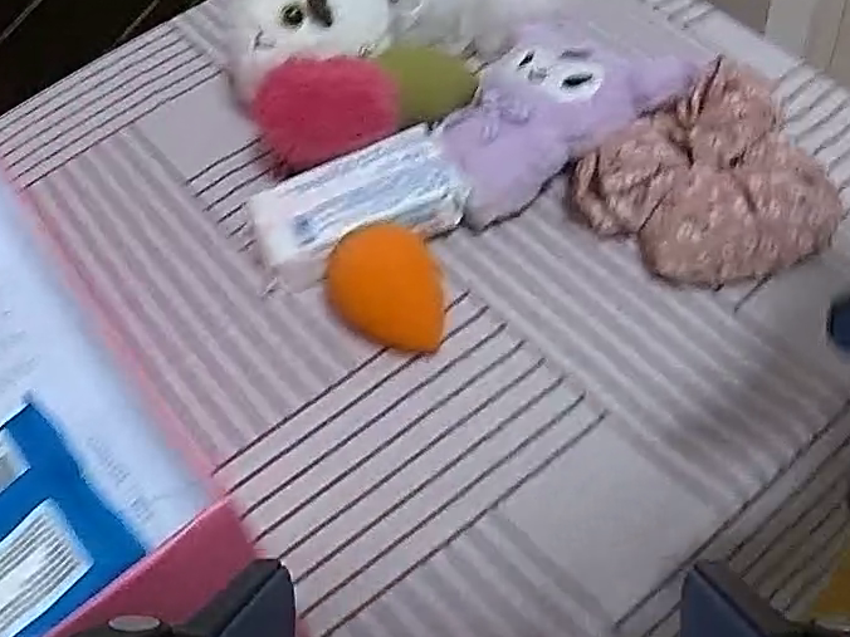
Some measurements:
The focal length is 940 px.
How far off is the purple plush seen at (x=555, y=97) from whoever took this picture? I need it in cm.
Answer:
From the viewpoint of this photo, the purple plush seen at (x=555, y=97) is 37.6 cm away.
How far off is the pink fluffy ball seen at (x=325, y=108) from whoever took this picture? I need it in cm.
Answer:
From the viewpoint of this photo, the pink fluffy ball seen at (x=325, y=108) is 36.4 cm away.
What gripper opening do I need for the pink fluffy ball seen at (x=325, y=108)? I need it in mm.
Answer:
To fit around the pink fluffy ball seen at (x=325, y=108), the fingers should spread 57 mm.
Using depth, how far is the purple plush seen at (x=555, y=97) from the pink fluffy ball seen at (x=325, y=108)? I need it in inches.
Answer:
The purple plush seen at (x=555, y=97) and the pink fluffy ball seen at (x=325, y=108) are 3.7 in apart.
